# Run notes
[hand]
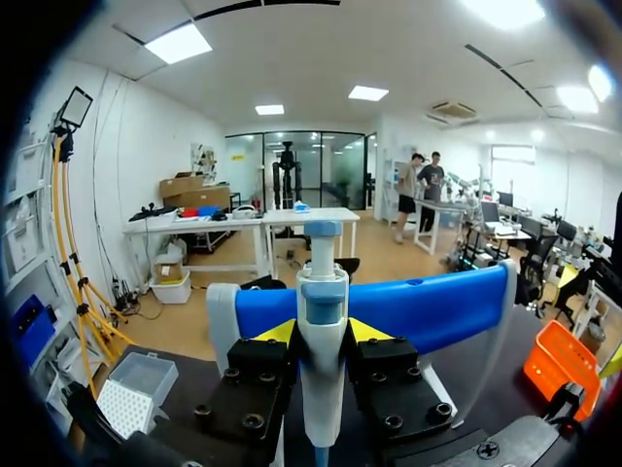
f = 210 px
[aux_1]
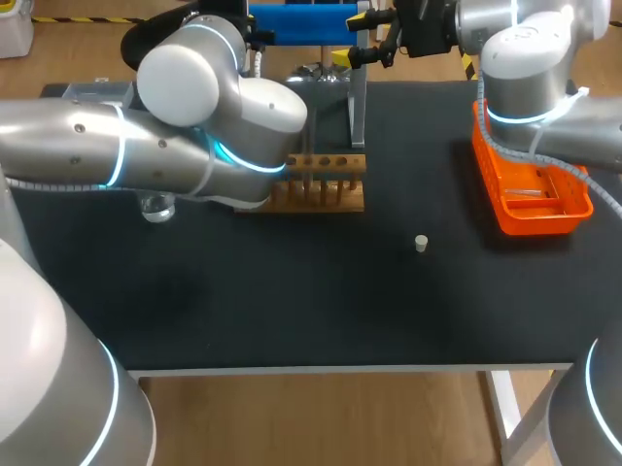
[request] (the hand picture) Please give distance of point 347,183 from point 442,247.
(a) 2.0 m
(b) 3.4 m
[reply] (b) 3.4 m
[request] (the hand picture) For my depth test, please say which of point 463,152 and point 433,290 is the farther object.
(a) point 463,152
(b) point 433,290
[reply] (a) point 463,152
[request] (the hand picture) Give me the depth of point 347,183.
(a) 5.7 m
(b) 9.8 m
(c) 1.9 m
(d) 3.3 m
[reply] (a) 5.7 m
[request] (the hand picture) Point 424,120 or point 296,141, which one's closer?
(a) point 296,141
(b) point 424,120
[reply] (b) point 424,120
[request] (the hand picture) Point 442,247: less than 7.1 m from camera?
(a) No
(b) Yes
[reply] (b) Yes
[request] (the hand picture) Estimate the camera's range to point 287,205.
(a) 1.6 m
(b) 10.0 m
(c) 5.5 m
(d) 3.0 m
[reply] (d) 3.0 m
